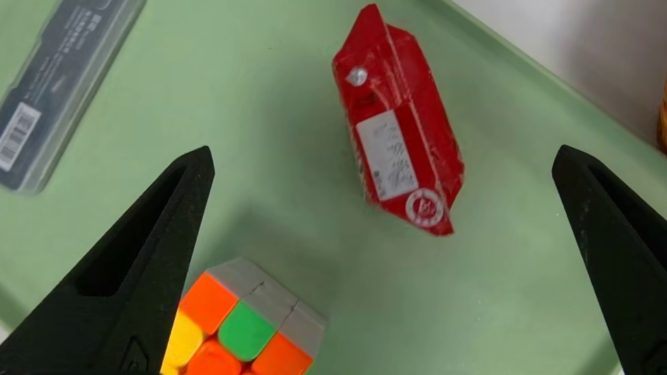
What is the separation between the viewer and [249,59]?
23.8 centimetres

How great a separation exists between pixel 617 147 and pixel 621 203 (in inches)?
5.76

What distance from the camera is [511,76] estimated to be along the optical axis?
8.81 inches

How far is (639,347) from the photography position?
80 millimetres

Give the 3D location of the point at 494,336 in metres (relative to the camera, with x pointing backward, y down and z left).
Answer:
(-0.217, 0.073, -0.078)

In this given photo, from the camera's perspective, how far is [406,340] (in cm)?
22.0

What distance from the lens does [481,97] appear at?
0.737 ft

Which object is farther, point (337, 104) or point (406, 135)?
point (337, 104)

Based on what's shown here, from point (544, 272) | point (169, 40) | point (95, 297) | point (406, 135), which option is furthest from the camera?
point (169, 40)

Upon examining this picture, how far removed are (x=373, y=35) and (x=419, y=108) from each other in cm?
2.8

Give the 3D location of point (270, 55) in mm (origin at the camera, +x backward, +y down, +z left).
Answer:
(-236, -70, 33)

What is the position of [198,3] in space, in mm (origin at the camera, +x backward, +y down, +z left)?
(-242, -100, 74)

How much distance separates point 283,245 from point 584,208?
0.505 ft

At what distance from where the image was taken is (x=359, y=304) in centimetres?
22.3

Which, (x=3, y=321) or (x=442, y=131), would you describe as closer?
(x=442, y=131)

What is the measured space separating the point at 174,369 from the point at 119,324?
0.118 m

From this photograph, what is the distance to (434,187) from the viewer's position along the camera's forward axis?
0.438ft

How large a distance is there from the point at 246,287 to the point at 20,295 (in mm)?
140

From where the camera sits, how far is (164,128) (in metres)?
0.239

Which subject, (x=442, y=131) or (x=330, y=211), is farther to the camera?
(x=330, y=211)

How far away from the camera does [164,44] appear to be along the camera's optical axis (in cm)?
24.3

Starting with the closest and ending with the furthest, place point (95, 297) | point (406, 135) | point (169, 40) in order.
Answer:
1. point (95, 297)
2. point (406, 135)
3. point (169, 40)

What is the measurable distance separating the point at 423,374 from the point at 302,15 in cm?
19.4
